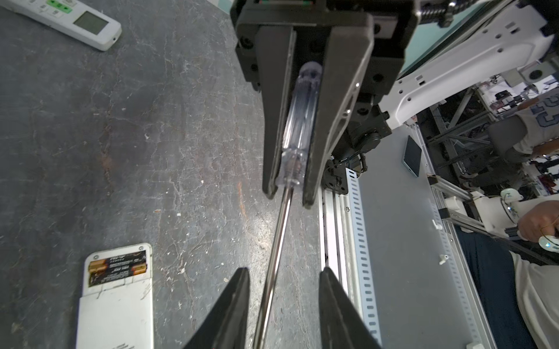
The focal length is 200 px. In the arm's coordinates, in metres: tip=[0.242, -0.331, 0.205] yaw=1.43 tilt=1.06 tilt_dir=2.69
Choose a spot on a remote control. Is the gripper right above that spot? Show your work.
Remote control: pixel (116, 302)
Going straight down, the gripper lands at: (205, 285)
Gap right in the image ~ -0.083 m
Gap up in the image ~ -0.013 m
Image right, in the arm's axes = (cos(yaw), sin(yaw)) = (cos(1.43), sin(1.43)) = (0.140, 0.990)
Image up, in the arm's axes = (-sin(yaw), cos(yaw)) = (-0.990, 0.140)
Move = gap right * image right + gap up * image up = -0.083 * (0.140, 0.990) + (-0.013) * (-0.990, 0.140) = (0.001, -0.084) m
Goal = tip + move = (0.242, -0.331) + (0.001, -0.084) = (0.243, -0.415) m
Distance to move = sqrt(0.001**2 + (-0.084)**2) = 0.084 m
Lined up (within 0.02 m)? 0.084 >= 0.02, so no
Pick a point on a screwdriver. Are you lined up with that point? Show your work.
Screwdriver: pixel (300, 121)
Going straight down, the gripper lands at: (205, 285)
Gap right in the image ~ -0.008 m, ignoring height (the point only appears right of the landing spot because of the viewpoint)
Gap up in the image ~ 0.068 m
Image right, in the arm's axes = (cos(yaw), sin(yaw)) = (cos(1.43), sin(1.43)) = (0.140, 0.990)
Image up, in the arm's axes = (-sin(yaw), cos(yaw)) = (-0.990, 0.140)
Move = gap right * image right + gap up * image up = -0.008 * (0.140, 0.990) + 0.068 * (-0.990, 0.140) = (-0.068, 0.002) m
Goal = tip + move = (0.242, -0.331) + (-0.068, 0.002) = (0.174, -0.329) m
Distance to move = sqrt((-0.068)**2 + 0.002**2) = 0.068 m
Lined up (within 0.02 m)? 0.068 >= 0.02, so no
